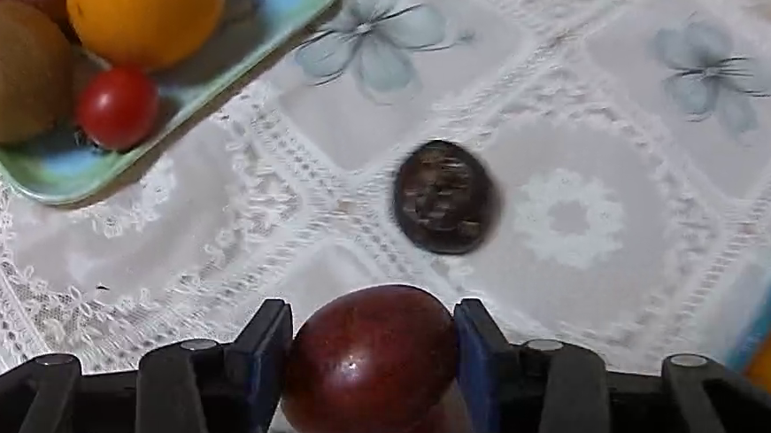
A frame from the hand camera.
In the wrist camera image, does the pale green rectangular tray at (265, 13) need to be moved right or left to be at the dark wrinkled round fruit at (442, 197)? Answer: Right.
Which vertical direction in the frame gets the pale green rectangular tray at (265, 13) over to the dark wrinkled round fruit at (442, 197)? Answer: Down.
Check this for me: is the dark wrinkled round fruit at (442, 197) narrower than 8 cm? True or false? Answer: True.
